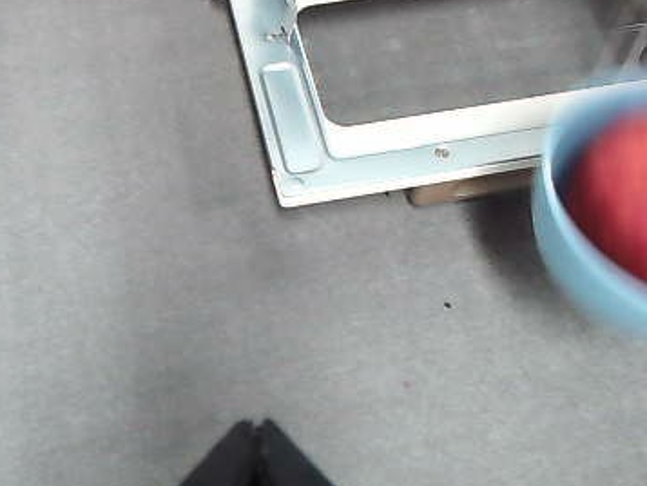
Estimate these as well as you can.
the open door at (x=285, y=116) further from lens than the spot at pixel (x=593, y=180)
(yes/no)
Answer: yes
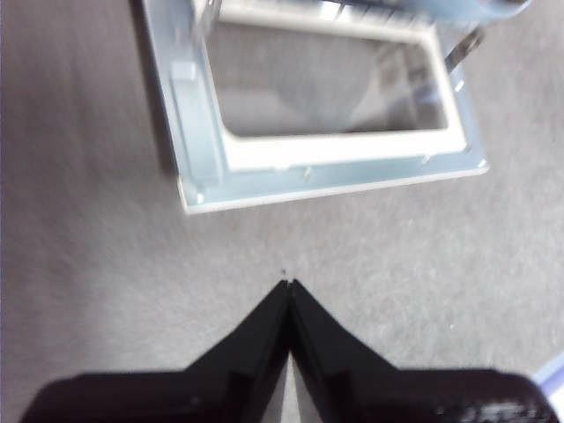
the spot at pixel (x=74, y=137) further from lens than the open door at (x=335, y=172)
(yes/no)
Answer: no
